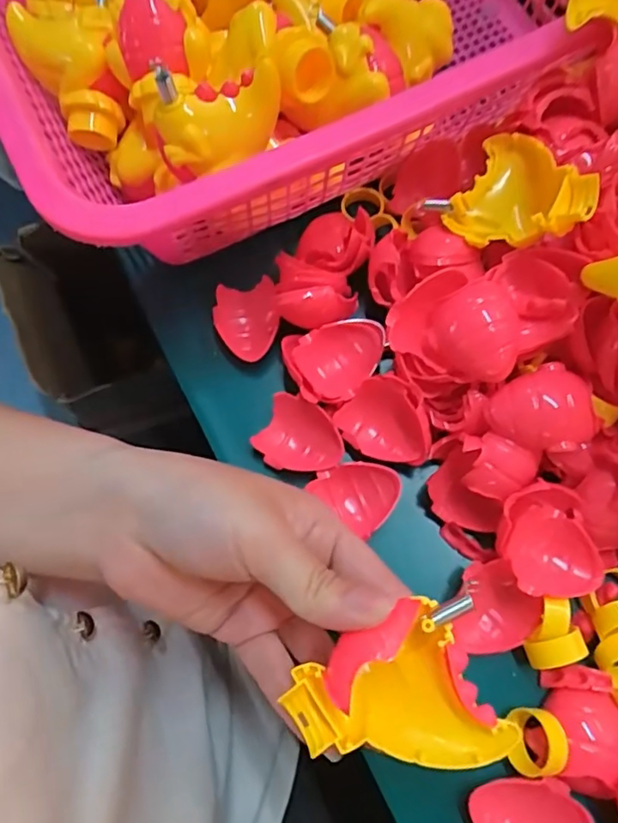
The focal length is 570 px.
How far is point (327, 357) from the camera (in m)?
0.285
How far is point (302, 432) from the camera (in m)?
0.281
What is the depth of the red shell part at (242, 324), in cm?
31.0
